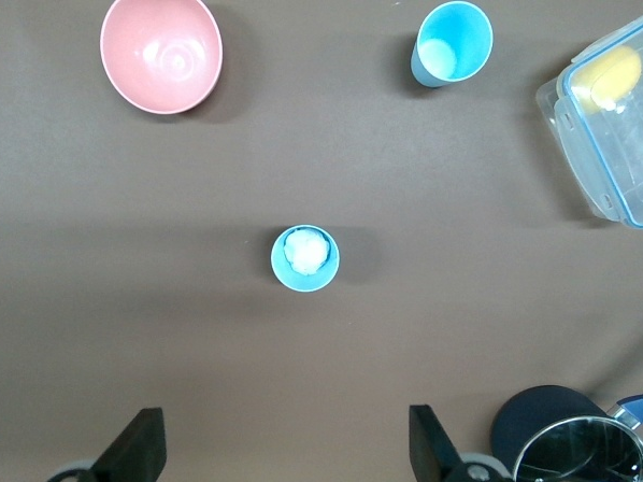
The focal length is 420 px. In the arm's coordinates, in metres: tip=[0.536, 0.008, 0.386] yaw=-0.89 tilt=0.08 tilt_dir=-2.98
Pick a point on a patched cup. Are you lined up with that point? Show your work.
Patched cup: at (303, 259)
Going straight down, the gripper lands at: (315, 252)
Gap right in the picture ≈ -0.015 m
Gap up in the picture ≈ -0.009 m
Picture right, in the arm's axes = (cos(yaw), sin(yaw)) = (cos(-0.89), sin(-0.89)) = (0.629, -0.777)
Picture up, in the arm's axes = (-sin(yaw), cos(yaw)) = (0.777, 0.629)
Move = gap right · picture right + gap up · picture up = -0.015 · (0.629, -0.777) + (-0.009) · (0.777, 0.629) = (-0.016, 0.006) m
New position = tip + move = (0.536, 0.008) + (-0.016, 0.006) = (0.520, 0.014) m
Length of the move = √((-0.016)² + 0.006²) = 0.017 m
Lined up (within 0.02 m)? 0.017 < 0.02, so yes
